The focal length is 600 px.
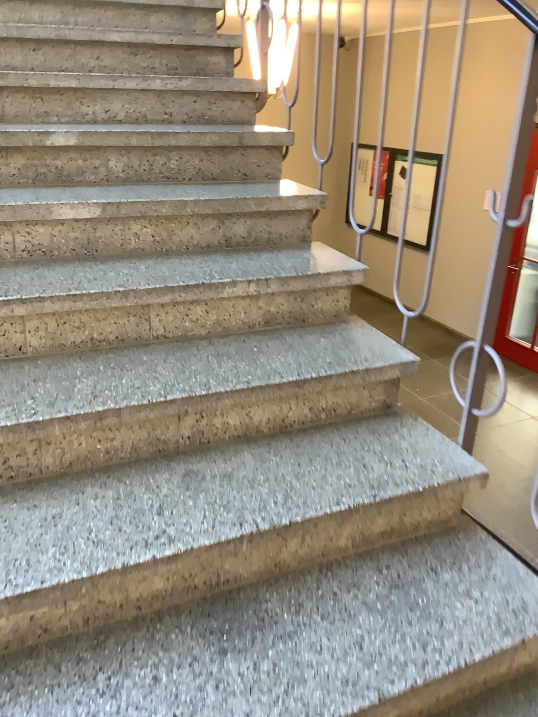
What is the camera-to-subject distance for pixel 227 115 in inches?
89.7

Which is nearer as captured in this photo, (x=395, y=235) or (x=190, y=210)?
(x=395, y=235)

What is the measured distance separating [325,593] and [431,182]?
3.27ft

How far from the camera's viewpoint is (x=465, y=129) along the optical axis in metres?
1.37

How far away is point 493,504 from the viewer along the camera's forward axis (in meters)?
3.97

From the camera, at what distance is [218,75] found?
234cm

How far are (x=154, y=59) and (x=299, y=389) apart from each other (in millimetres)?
1621

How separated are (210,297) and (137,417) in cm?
42

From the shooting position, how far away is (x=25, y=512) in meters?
1.23

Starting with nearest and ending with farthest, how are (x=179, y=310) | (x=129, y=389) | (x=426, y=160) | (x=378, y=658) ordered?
(x=378, y=658) < (x=129, y=389) < (x=426, y=160) < (x=179, y=310)

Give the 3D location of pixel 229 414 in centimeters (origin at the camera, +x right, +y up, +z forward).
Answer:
(-9, -15, 141)

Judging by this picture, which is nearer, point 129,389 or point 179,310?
point 129,389

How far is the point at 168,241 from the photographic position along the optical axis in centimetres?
182

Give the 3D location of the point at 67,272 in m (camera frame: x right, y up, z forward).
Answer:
(-0.55, 0.22, 1.63)

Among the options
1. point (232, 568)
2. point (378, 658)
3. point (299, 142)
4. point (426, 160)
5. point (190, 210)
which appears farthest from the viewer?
point (299, 142)

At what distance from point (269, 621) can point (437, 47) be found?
134 centimetres

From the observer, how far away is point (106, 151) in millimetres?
1951

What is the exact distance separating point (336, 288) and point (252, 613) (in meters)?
0.93

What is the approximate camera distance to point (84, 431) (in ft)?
4.27

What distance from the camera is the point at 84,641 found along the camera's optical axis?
3.68ft

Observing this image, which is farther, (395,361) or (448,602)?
(395,361)

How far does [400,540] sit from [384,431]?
0.96ft

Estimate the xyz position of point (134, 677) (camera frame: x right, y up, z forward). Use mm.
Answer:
(-234, -575, 1050)
